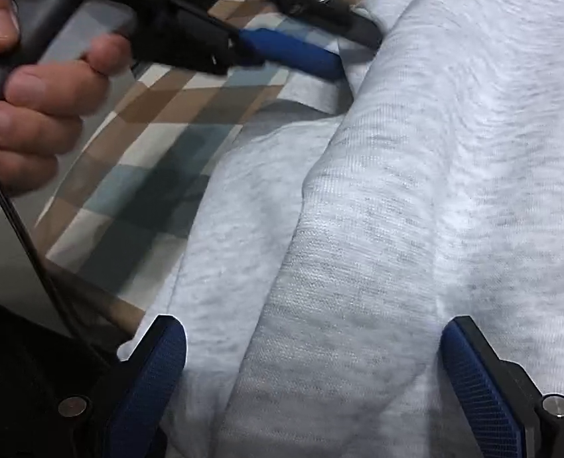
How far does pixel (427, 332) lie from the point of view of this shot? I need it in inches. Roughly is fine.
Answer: ~5 in
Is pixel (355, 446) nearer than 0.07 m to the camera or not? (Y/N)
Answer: N
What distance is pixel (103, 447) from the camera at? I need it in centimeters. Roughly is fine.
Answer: ~7 cm
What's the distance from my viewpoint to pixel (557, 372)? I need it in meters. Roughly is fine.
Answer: ~0.09 m
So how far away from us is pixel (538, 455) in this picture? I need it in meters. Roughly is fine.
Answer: ~0.06 m
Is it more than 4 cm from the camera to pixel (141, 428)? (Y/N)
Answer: Y
